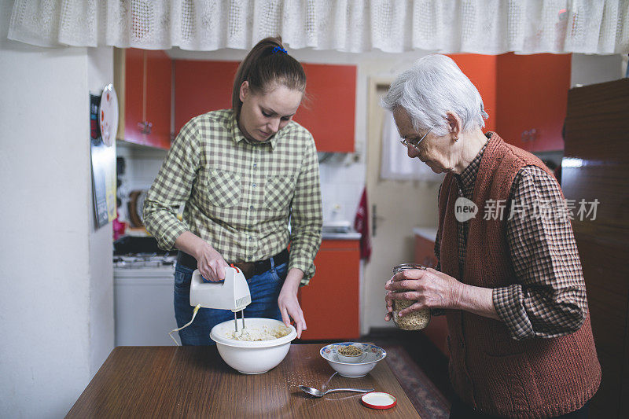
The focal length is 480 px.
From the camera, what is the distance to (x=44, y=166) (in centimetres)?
176

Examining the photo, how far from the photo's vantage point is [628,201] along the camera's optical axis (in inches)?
66.8

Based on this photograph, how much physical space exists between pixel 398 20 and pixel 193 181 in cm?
84

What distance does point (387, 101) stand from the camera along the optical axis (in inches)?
45.8

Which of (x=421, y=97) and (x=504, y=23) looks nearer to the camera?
(x=421, y=97)

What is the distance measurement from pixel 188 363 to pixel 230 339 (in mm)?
194

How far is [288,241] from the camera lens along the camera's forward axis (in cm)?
163

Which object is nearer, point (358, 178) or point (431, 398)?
point (431, 398)

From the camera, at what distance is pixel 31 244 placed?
178 centimetres

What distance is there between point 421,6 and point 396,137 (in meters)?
2.39

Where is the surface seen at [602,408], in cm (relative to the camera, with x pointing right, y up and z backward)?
(111, -76, -184)

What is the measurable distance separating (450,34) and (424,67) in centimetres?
59

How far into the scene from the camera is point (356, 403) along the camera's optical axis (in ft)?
3.47

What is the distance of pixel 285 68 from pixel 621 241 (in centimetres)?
134

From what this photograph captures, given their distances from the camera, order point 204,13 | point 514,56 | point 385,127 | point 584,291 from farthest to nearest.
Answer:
1. point 385,127
2. point 514,56
3. point 204,13
4. point 584,291

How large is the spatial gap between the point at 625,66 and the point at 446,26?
1.27 metres

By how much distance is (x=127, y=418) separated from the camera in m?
0.99

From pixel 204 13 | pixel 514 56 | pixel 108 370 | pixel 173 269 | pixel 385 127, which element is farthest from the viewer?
pixel 385 127

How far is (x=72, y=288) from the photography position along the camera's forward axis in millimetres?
1817

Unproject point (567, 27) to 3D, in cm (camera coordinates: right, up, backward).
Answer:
(82, 59, -156)

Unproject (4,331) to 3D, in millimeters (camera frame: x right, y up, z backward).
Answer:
(-1152, -453, -1782)

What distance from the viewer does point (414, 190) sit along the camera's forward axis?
4086 mm

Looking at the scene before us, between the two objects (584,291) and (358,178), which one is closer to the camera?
(584,291)
